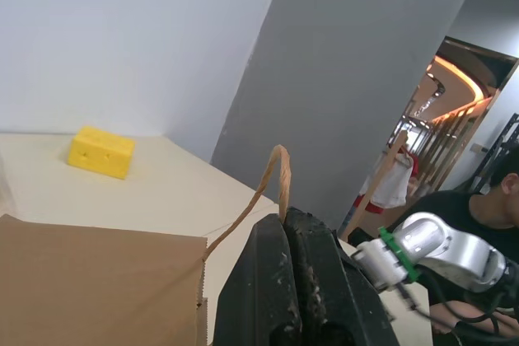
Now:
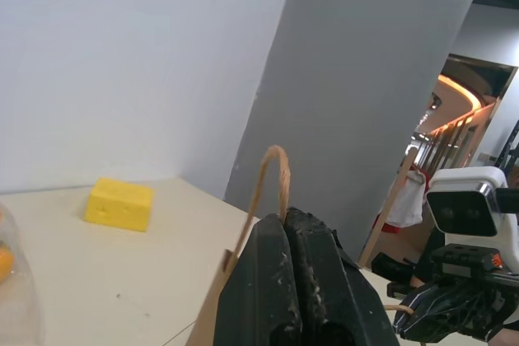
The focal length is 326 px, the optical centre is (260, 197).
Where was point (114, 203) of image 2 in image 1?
[95, 149]
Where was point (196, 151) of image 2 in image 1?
[184, 112]
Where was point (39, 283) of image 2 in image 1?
[18, 209]
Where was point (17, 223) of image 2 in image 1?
[3, 158]
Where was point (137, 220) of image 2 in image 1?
[116, 167]
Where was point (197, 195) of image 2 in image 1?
[181, 154]
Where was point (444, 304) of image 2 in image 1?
moved
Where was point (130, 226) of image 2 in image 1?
[110, 173]
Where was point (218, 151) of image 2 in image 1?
[207, 115]
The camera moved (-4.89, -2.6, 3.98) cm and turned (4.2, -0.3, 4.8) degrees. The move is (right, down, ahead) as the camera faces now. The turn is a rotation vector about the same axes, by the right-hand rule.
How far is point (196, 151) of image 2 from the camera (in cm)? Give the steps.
In image 1: (184, 112)
Lens distortion: small
Corrected for the turn = (184, 112) rotated by (-4.2, 0.3, -4.8) degrees = (181, 144)
Shift in x = 181 - 196 = -15 px
Pixels from centre = 181 - 260 = -79 px
Depth = (focal length * move right - pixels from centre * move ahead) / shift = (326 * (-4.89) - (-79) * 3.98) / (-15) = (-1594.14 - (-314.42)) / (-15) = -1279.72 / (-15) = 85.3 cm
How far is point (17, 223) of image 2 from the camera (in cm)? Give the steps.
In image 1: (3, 158)
Lens distortion: too large to triangulate
Depth by eye ~ 43.2 cm
